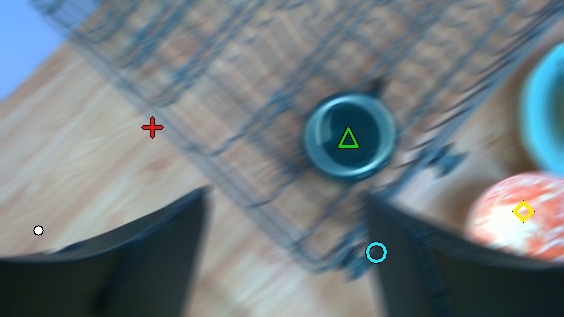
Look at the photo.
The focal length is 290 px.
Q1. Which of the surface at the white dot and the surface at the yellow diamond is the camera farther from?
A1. the surface at the white dot

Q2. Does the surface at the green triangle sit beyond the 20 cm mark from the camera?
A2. yes

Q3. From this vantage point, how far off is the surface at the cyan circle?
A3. 12.2 cm

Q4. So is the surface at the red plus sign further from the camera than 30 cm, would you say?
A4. yes

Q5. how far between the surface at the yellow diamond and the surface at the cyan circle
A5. 27.0 cm

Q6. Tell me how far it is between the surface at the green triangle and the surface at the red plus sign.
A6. 26.5 cm

